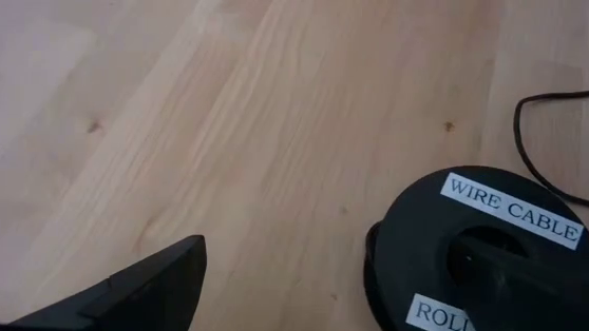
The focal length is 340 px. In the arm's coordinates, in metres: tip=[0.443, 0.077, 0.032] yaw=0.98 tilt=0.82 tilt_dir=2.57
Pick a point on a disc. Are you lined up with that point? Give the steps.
Disc: pixel (413, 250)
Where the gripper would land if lowered vertically: (324, 272)
Offset right in the image ~ 0.025 m
Offset up in the image ~ -0.001 m
Image right, in the arm's axes = (cos(yaw), sin(yaw)) = (cos(0.98), sin(0.98)) = (0.557, 0.830)
Image up, in the arm's axes = (-sin(yaw), cos(yaw)) = (-0.830, 0.557)
Move = offset right * image right + offset up * image up = 0.025 * (0.557, 0.830) + (-0.001) * (-0.830, 0.557) = (0.015, 0.020) m
Target = tip + move = (0.443, 0.077) + (0.015, 0.020) = (0.458, 0.097) m
Length of the move = sqrt(0.015**2 + 0.020**2) = 0.025 m
Lined up (within 0.02 m)? 0.025 >= 0.02, so no
